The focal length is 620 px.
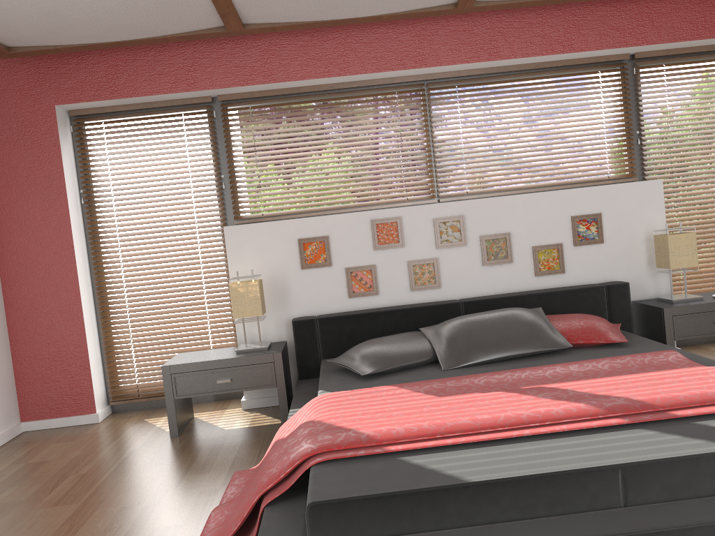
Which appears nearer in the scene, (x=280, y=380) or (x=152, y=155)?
(x=280, y=380)

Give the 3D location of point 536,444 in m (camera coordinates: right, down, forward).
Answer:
(0.59, 0.58, 2.03)

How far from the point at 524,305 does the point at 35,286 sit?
3.18 m

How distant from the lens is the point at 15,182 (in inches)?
159

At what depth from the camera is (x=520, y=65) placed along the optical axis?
4.27 metres

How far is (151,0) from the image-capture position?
122 inches

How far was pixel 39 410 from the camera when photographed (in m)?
4.11

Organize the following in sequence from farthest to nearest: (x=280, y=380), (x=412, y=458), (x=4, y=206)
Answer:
(x=4, y=206)
(x=280, y=380)
(x=412, y=458)

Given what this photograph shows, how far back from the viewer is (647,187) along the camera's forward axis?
409cm

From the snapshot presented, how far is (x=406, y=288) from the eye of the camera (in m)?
4.06

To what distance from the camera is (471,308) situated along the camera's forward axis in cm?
390

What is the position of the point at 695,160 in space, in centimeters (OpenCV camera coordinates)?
(242, -77, 443)

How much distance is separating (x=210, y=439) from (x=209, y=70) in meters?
2.32

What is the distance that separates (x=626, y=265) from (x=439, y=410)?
236cm

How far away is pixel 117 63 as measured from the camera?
4.01m

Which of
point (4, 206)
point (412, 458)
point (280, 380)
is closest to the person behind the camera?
point (412, 458)

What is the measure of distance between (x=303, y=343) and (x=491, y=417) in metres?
1.85

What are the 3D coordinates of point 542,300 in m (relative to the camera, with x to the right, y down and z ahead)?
(1.17, 0.20, 3.91)

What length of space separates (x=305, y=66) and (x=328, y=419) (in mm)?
2547

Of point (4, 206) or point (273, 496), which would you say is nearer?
point (273, 496)

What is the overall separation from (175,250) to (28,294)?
978mm

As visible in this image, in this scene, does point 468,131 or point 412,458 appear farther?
point 468,131

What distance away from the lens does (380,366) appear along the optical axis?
3.22 metres
